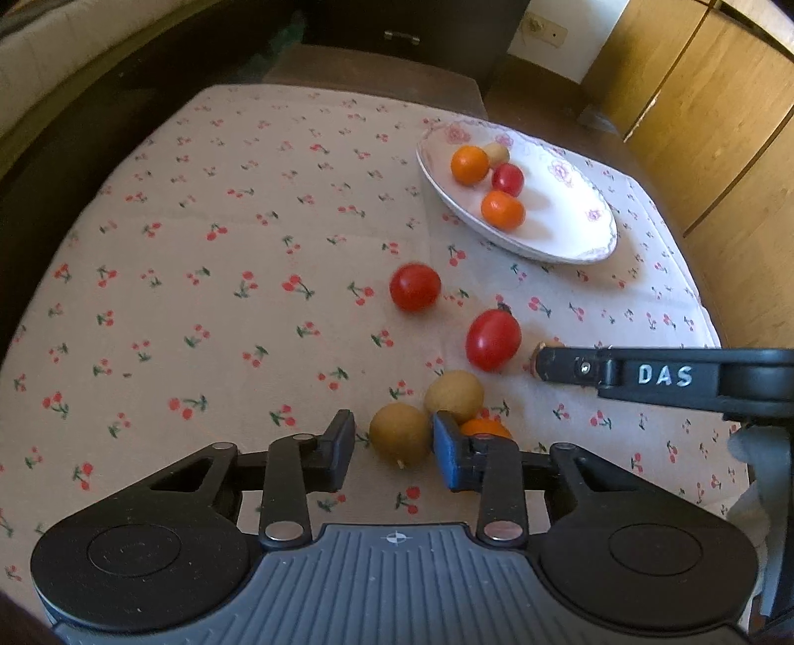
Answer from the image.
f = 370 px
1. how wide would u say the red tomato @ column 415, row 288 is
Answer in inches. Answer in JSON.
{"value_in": 1.1}
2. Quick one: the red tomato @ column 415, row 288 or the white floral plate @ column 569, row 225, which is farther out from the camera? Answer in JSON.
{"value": "white floral plate"}
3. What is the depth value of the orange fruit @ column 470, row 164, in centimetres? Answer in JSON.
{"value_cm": 26.9}
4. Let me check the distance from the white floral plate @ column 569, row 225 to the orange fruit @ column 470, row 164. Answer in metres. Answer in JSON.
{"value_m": 0.106}
